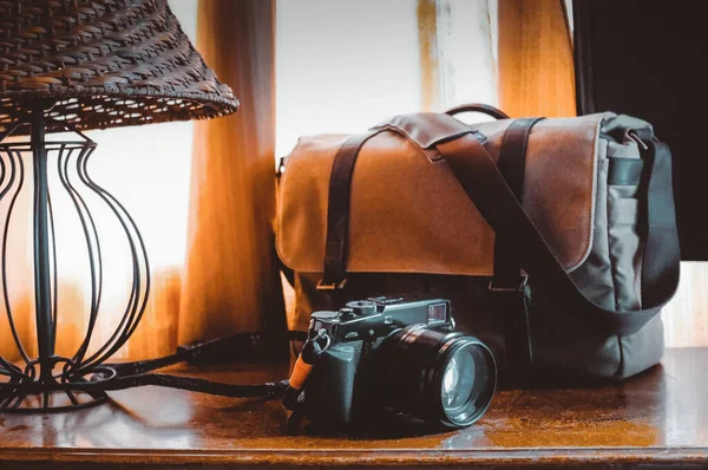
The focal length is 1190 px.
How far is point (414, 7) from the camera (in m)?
1.289
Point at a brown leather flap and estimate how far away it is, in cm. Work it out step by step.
Pixel: (434, 202)
Edges: (279, 219), (595, 185)
Size in pixels = √((595 - 279)² + (219 - 185)²) = 318 px
Physical size ≈ 29.7 cm
Depth = focal length × physical size / size in pixels = 1190 × 29.7 / 318 = 111.1 cm
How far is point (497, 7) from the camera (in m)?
1.271
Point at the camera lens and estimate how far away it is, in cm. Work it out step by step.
Pixel: (438, 374)
Edges: (380, 354), (492, 395)
Size in pixels = √((492 - 380)² + (395 - 354)²) = 119 px
Physical size ≈ 9.6 cm
Depth = focal length × physical size / size in pixels = 1190 × 9.6 / 119 = 96.0 cm
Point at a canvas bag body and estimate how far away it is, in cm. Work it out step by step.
Pixel: (460, 237)
Edges: (280, 209), (641, 259)
Size in pixels = √((641 - 280)² + (259 - 209)²) = 364 px
Physical size ≈ 33.6 cm
Depth = focal length × physical size / size in pixels = 1190 × 33.6 / 364 = 109.8 cm
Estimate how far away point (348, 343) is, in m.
0.966
